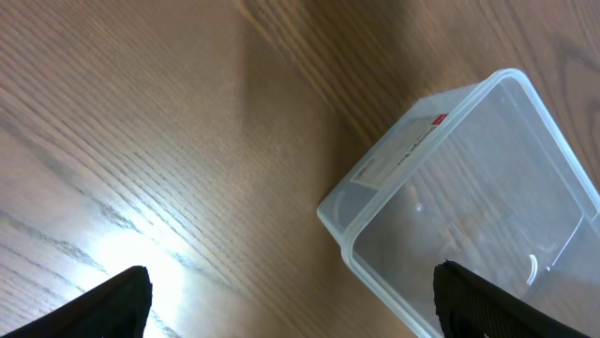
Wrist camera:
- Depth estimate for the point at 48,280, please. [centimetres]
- 24.3cm
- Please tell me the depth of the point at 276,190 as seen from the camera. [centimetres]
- 28.3cm
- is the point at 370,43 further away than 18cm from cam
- yes
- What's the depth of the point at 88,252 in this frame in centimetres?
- 24.8cm
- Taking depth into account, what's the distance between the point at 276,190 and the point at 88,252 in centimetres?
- 16.3cm
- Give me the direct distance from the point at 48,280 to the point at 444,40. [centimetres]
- 42.0cm
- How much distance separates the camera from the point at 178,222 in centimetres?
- 26.4cm
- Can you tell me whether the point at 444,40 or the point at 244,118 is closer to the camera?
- the point at 244,118
